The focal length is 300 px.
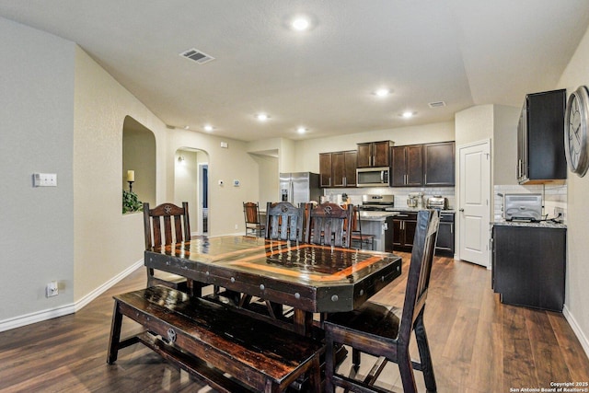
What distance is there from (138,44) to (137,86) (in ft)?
4.19

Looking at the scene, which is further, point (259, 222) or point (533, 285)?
point (259, 222)

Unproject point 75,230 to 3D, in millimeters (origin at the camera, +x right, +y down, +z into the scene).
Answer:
(-2140, 333, 2918)

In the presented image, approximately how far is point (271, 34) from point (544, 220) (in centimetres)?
349

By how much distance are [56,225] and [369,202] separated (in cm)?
579

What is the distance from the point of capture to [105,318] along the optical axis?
107 inches

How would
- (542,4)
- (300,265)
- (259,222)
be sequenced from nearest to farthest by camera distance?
(300,265)
(542,4)
(259,222)

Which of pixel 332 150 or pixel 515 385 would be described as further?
pixel 332 150

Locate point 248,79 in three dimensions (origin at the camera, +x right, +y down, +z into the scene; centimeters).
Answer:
(-60, -151, 385)

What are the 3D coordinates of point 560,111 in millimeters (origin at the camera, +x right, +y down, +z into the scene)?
(2524, -805, 2834)

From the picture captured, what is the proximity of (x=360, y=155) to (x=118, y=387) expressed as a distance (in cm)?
604

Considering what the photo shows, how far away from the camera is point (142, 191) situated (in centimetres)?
564

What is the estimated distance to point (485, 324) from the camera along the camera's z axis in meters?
2.61

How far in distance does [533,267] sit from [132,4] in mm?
4308

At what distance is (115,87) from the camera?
382 centimetres

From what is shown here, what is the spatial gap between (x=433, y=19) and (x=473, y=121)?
3.06 meters

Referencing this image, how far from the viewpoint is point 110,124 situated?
12.2 feet

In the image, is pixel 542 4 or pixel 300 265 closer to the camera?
pixel 300 265

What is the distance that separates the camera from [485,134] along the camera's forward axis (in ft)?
15.4

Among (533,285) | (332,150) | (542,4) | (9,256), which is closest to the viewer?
(542,4)

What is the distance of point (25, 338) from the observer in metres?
2.34

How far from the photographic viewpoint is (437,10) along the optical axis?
2365 millimetres

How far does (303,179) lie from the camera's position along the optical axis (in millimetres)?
7242
